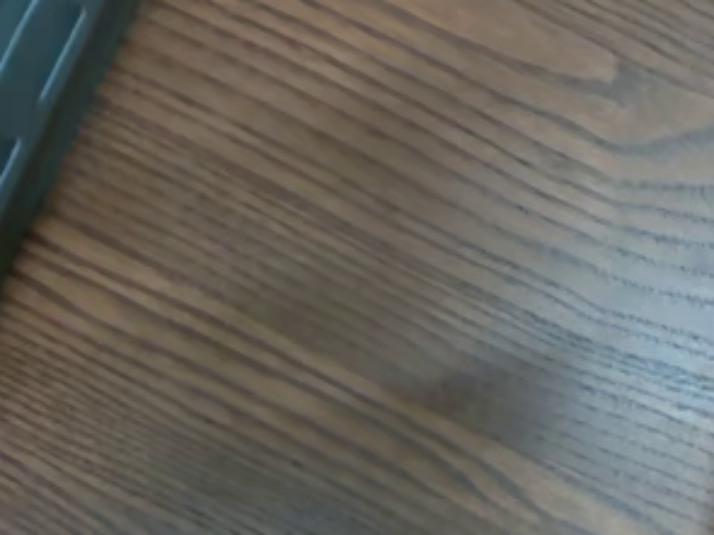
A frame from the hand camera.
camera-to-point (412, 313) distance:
239 mm.
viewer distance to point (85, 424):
250 mm.
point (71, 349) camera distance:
252 mm.
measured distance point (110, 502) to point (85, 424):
25 mm.
